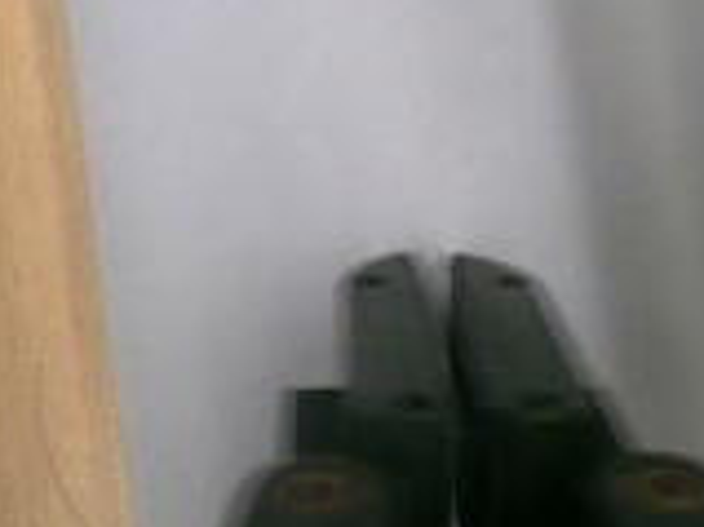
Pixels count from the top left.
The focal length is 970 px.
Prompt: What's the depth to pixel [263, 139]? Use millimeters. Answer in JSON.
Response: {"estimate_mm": 115}

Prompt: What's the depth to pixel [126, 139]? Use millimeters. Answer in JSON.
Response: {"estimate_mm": 116}

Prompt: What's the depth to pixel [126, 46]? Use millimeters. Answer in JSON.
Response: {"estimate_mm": 116}

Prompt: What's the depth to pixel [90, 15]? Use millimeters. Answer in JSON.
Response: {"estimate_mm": 116}

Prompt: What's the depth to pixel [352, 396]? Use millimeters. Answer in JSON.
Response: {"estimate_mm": 75}

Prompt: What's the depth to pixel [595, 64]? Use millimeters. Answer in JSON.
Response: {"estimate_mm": 114}

